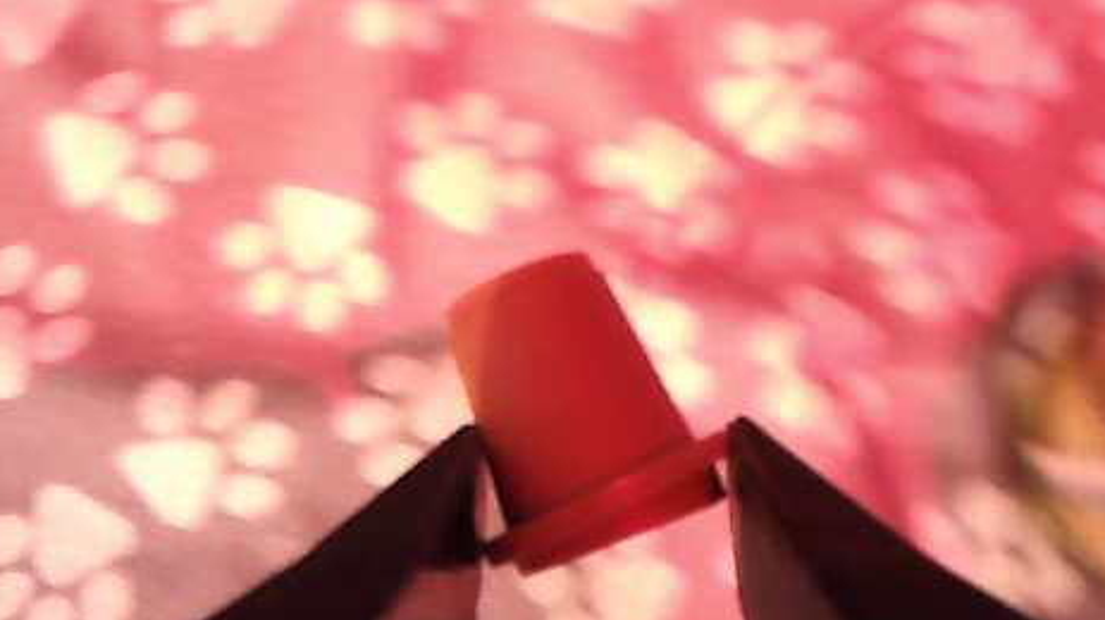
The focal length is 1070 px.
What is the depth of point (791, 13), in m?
0.24
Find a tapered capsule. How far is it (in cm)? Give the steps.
Pixel: (566, 401)
Edge pixels: (519, 267), (623, 539)
Size in the image = sqrt((623 - 519)^2 + (539 - 267)^2) = 291 px
Actual size: about 3.3 cm
Depth = focal length * actual size / size in the image = 1070 * 3.3 / 291 = 12.1 cm
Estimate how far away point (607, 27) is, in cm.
23.9
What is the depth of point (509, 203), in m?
0.23
